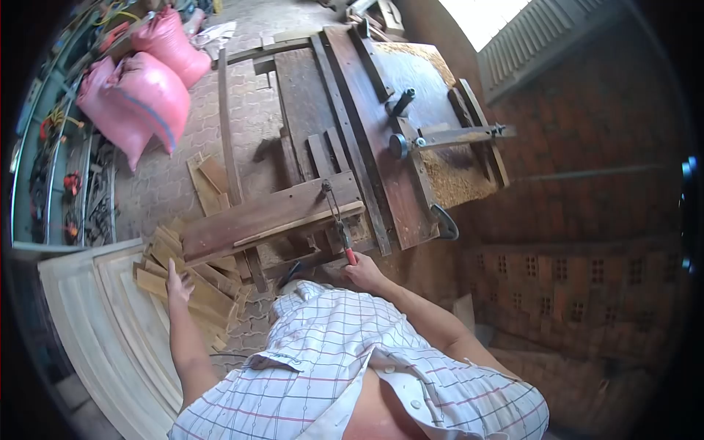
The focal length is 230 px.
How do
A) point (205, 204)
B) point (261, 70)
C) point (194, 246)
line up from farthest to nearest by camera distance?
point (205, 204)
point (261, 70)
point (194, 246)

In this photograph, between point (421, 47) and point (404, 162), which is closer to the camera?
point (404, 162)

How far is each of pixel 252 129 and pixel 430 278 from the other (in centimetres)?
163.1

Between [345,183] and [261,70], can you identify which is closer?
[345,183]

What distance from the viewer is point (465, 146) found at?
78.7 cm

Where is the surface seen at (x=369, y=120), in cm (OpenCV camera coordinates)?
(5.3, -31.0, 69.3)

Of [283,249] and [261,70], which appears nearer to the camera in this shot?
[261,70]

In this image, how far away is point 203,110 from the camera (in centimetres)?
130.6

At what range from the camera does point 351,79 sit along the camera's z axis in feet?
2.255

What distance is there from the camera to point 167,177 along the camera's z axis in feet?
4.018

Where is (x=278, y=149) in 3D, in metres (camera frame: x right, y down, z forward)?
(-0.480, -0.422, 1.348)

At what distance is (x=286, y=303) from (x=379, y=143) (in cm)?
53.5

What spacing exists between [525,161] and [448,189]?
2.795 feet

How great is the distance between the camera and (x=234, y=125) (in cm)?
133.4

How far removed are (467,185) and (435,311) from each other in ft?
1.724

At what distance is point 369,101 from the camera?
0.693 metres

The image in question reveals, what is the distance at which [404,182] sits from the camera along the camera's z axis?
2.277 feet

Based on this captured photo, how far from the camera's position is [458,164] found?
768mm

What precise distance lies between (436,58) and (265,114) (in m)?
1.160

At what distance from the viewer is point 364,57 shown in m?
0.707

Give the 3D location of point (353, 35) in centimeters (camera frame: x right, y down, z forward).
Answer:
(0.0, -74.5, 71.9)

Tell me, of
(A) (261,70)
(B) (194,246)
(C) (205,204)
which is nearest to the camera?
(B) (194,246)

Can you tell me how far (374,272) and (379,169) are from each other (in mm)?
325
